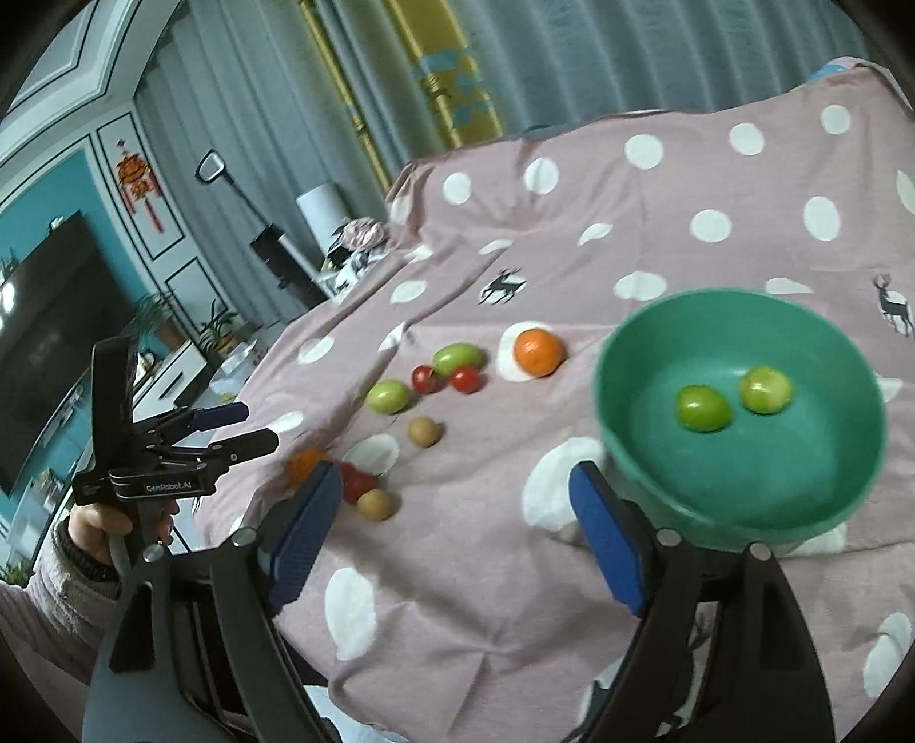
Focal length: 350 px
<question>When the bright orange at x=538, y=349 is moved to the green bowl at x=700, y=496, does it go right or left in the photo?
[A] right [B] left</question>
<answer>[A] right</answer>
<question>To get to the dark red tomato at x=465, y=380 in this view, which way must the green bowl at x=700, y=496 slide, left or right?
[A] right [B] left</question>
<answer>[B] left</answer>
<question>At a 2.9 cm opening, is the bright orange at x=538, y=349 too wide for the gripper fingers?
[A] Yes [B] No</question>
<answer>[A] Yes</answer>
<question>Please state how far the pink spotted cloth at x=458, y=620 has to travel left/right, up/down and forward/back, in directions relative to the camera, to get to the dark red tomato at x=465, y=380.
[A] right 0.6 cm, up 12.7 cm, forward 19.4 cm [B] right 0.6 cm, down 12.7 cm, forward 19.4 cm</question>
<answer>[A] right 0.6 cm, up 12.7 cm, forward 19.4 cm</answer>
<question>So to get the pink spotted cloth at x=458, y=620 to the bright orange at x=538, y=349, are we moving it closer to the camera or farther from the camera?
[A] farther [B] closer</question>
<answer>[A] farther</answer>
